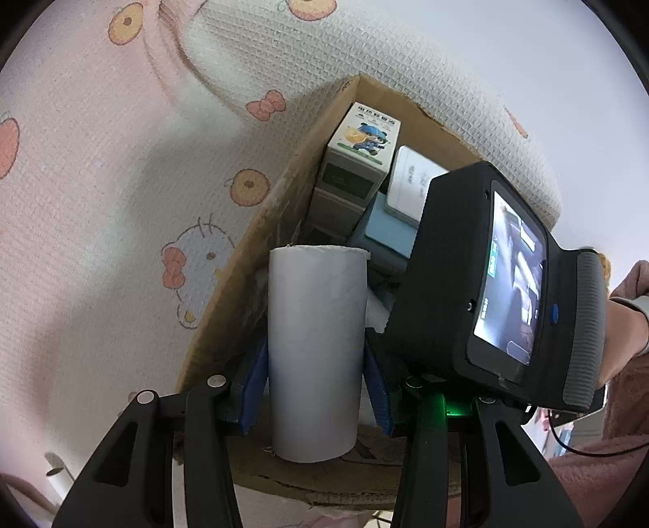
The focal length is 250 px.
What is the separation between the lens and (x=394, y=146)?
0.595ft

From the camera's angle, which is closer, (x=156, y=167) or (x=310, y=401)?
(x=310, y=401)

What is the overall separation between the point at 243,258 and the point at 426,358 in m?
0.082

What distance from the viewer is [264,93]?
237 millimetres

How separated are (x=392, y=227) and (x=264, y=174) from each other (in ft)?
0.671

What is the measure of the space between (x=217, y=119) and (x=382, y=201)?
254mm

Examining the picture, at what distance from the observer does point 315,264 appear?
3.71 inches

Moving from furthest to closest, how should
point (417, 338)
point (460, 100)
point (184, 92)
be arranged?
point (184, 92), point (460, 100), point (417, 338)

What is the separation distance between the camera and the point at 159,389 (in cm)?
21.3

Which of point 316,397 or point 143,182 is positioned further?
point 143,182

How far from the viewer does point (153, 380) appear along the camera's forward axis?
8.40 inches

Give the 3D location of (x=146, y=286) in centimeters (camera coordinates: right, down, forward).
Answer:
(-20.3, 1.9, 23.8)

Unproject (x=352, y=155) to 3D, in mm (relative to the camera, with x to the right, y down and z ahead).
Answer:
(23, -83, 167)

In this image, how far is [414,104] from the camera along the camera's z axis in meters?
0.186

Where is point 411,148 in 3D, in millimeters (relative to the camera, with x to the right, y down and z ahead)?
(93, -124, 221)

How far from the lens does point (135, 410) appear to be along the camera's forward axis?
2.11 inches

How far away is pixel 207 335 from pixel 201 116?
1.049 feet

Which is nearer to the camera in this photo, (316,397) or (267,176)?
(316,397)

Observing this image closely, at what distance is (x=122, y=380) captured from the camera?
198mm

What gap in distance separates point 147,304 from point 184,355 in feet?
0.236

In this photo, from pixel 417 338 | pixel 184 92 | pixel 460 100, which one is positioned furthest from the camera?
pixel 184 92

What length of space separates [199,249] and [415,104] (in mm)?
282

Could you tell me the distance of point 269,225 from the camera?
0.116 metres
